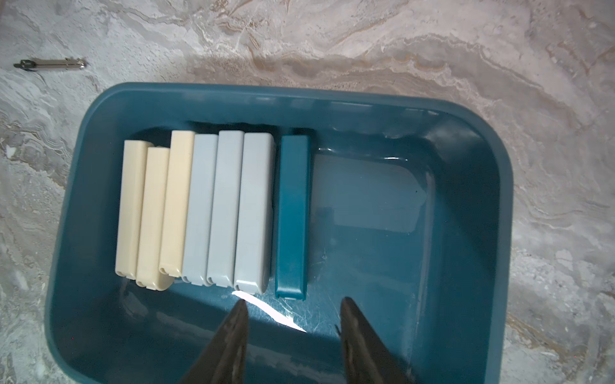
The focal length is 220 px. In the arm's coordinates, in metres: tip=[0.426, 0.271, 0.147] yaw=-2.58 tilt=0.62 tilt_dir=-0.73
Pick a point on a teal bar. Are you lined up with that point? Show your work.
Teal bar: at (293, 205)
Spot straight below the gripper: (321, 260)
Error right in the picture ≈ -0.021 m
Error up in the picture ≈ 0.049 m
Picture right, in the arm's axes = (cos(yaw), sin(yaw)) = (cos(-2.58), sin(-2.58)) = (-0.846, -0.533)
Picture up, in the arm's axes = (-sin(yaw), cos(yaw)) = (0.533, -0.846)
Move = error right · picture right + error up · picture up = -0.021 · (-0.846, -0.533) + 0.049 · (0.533, -0.846) = (0.044, -0.030) m
Target = tip + move = (0.426, 0.271) + (0.044, -0.030) = (0.470, 0.241) m
Length of the move = √(0.044² + (-0.030)²) = 0.053 m
Lined up (within 0.02 m)? 0.053 ≥ 0.02, so no
